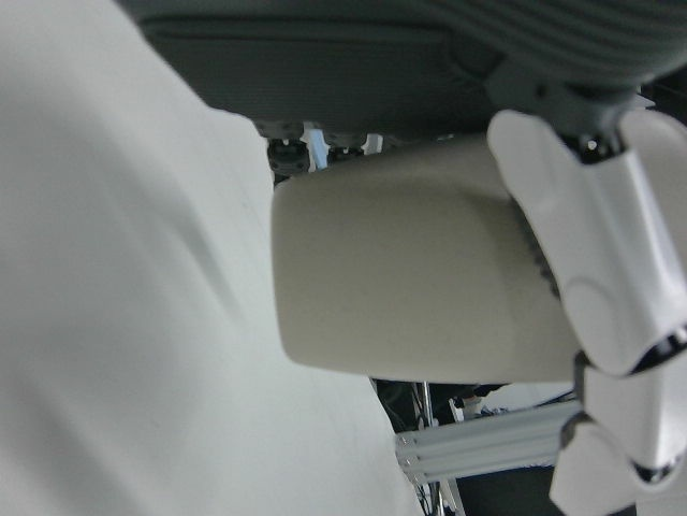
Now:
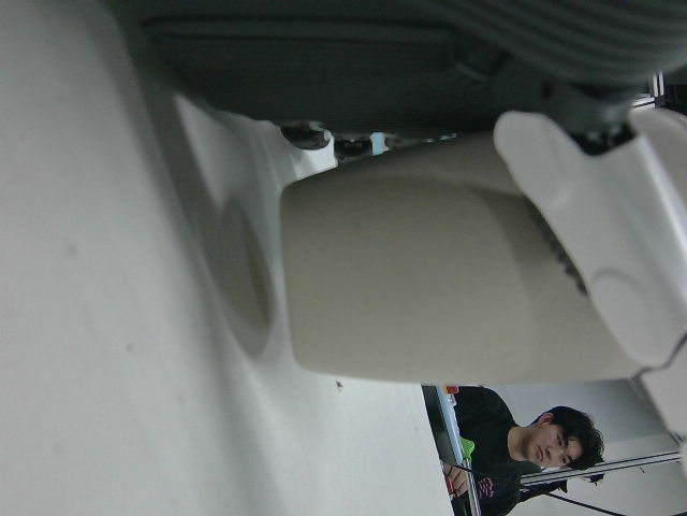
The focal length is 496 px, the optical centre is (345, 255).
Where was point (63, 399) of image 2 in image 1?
out of view
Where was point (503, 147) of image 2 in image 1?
moved
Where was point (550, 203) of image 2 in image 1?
moved
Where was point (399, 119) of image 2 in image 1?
on the gripper
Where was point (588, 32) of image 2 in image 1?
on the gripper
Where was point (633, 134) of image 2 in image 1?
on the gripper
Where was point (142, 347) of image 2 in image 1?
out of view
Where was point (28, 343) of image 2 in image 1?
out of view
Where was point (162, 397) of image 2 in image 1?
out of view
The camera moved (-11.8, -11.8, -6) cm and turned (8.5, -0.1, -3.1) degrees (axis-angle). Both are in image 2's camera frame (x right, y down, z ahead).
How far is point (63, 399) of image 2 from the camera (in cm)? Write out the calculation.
Match in image 1: out of view, so can't triangulate
Estimated depth: about 7.1 cm
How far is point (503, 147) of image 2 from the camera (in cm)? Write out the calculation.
Match in image 1: it moved, so can't triangulate
Estimated depth: about 8.3 cm
